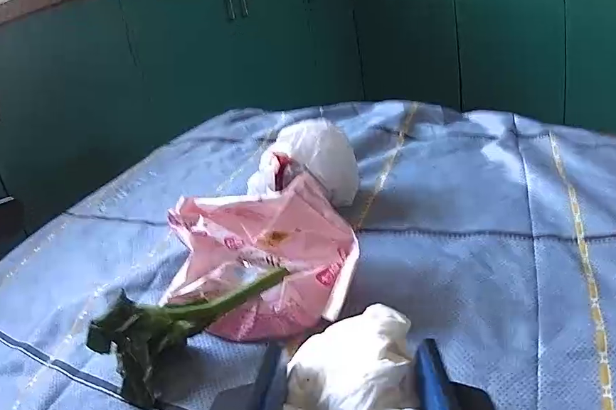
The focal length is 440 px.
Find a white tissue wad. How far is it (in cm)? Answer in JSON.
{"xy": [315, 148], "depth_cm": 29.7}
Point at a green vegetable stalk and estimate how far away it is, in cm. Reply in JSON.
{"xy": [145, 332], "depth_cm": 20.1}
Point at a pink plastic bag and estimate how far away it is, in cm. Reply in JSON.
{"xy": [236, 235], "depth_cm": 24.7}
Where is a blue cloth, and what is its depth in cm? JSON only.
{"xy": [476, 245], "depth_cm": 27.2}
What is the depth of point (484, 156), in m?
0.38
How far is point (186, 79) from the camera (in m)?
0.93
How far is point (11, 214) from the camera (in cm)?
16.2
